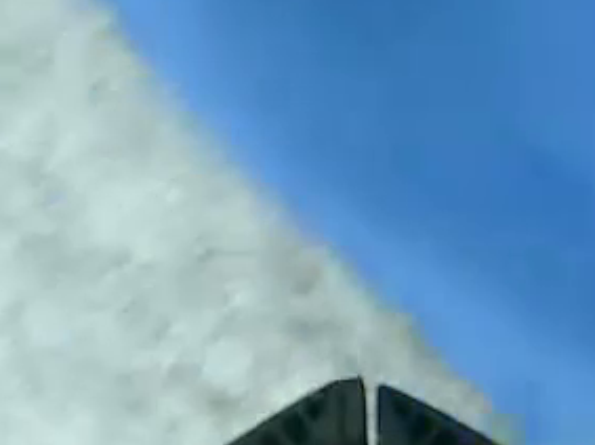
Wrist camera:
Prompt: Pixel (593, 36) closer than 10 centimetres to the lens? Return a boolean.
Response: false

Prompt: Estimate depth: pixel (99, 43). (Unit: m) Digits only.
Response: 0.224

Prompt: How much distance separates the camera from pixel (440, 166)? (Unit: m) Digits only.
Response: 0.202

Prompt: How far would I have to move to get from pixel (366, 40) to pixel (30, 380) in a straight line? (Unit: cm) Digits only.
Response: 12.1

